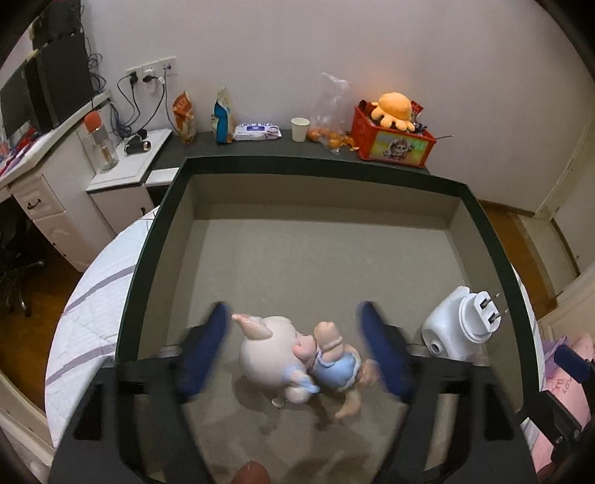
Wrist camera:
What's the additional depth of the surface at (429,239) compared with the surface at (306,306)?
49 millimeters

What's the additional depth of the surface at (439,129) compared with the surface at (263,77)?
183 millimeters

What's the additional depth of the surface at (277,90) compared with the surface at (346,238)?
597 millimeters

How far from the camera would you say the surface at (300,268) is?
182 millimeters

